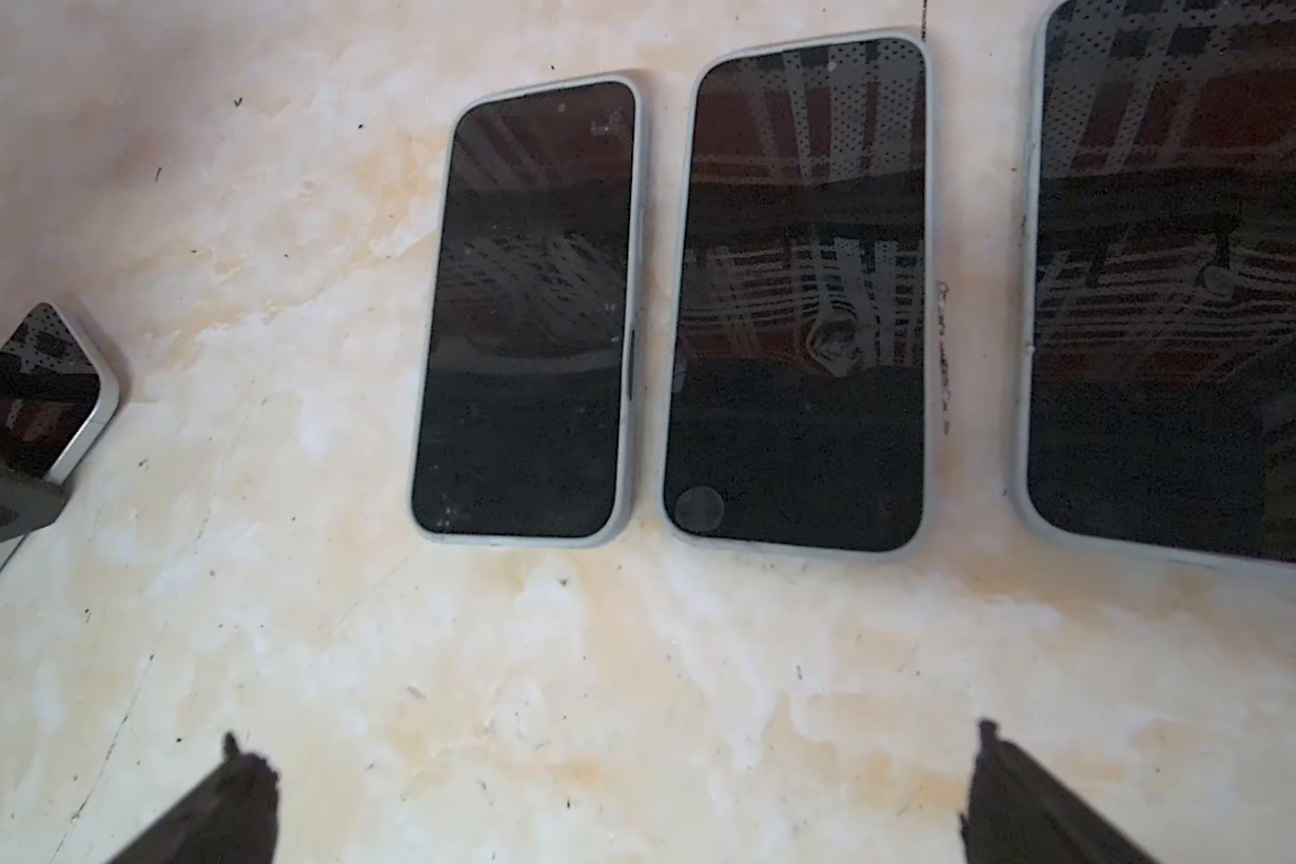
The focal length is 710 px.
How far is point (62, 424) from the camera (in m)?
0.282
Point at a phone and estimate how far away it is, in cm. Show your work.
Position in the image: (525, 408)
Edge pixels: (517, 543), (539, 87)
Size in pixels = sqrt((539 - 517)^2 + (543 - 87)^2) = 457 px
Physical size ≈ 14.9 cm
Depth = focal length * physical size / size in pixels = 710 * 14.9 / 457 = 23.1 cm
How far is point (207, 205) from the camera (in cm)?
30.3
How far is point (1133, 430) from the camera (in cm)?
17.2
